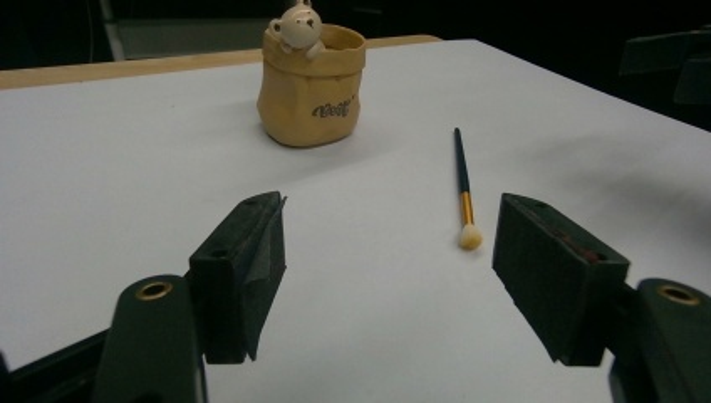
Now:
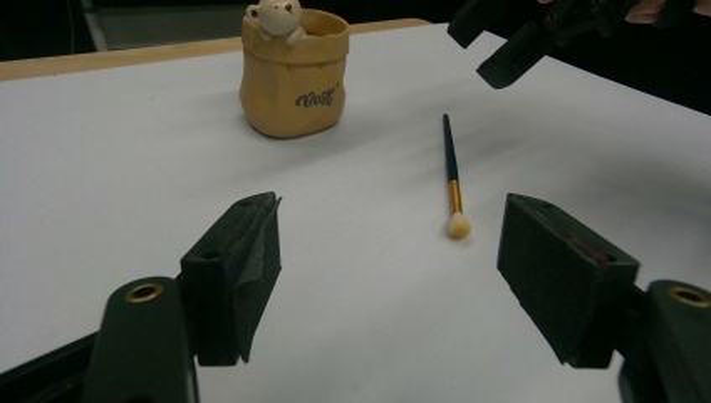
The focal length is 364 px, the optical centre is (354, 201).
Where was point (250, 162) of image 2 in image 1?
[266, 169]
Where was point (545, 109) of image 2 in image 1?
[556, 126]
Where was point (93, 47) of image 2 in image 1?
[110, 57]
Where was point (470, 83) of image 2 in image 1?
[479, 97]
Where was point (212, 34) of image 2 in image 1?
[227, 46]
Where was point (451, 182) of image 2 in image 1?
[463, 194]
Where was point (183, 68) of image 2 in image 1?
[203, 77]
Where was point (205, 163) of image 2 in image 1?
[223, 169]
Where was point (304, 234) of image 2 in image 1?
[318, 240]
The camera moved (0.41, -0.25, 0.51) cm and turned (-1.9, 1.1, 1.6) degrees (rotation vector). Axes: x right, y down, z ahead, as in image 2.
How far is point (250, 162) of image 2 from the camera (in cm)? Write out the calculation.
Same point in image 1: (266, 169)
Lens distortion: small
With the camera's turn undone = (266, 169) rotated by (1.9, -1.1, -1.6) degrees = (257, 159)
Shift in x = 257 - 250 = 7 px, too small to triangulate
Depth ≈ 26.0 cm
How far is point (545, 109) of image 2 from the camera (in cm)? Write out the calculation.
Same point in image 1: (556, 126)
Lens distortion: small
With the camera's turn undone = (556, 126) rotated by (1.9, -1.1, -1.6) degrees = (546, 109)
Shift in x = 546 - 545 = 1 px, too small to triangulate
Depth ≈ 39.9 cm
